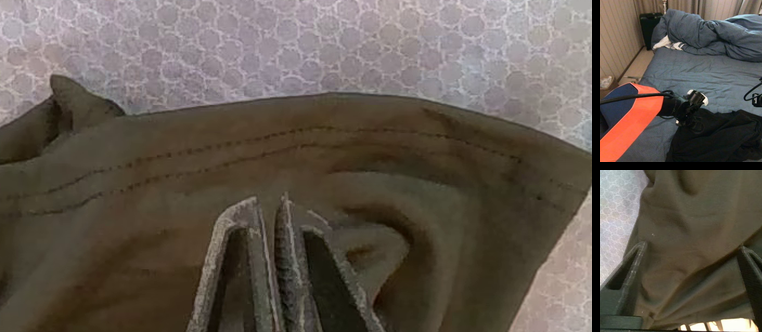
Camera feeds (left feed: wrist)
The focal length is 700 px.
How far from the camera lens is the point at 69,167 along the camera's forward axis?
0.727 feet

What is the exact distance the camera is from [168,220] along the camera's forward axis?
0.219 meters

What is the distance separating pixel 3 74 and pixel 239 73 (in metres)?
0.082

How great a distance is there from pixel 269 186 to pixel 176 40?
0.198ft

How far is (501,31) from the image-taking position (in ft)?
0.795

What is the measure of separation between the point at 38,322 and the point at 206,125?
0.281ft

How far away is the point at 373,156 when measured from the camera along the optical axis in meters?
0.227

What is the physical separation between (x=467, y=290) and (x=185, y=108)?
0.111 meters

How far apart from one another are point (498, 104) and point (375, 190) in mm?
55

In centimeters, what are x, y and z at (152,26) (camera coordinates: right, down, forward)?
(-4.9, -4.7, 23.7)

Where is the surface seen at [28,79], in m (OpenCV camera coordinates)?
(-0.093, -0.030, 0.236)

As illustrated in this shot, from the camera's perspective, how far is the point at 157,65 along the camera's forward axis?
0.782 ft

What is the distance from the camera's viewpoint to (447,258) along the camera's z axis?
22.9cm

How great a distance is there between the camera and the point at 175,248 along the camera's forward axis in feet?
0.728

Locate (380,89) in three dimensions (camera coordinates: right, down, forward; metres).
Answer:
(0.028, -0.025, 0.242)

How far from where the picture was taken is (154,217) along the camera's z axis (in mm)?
218

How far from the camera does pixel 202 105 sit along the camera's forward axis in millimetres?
225

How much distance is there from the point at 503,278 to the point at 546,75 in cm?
6.9
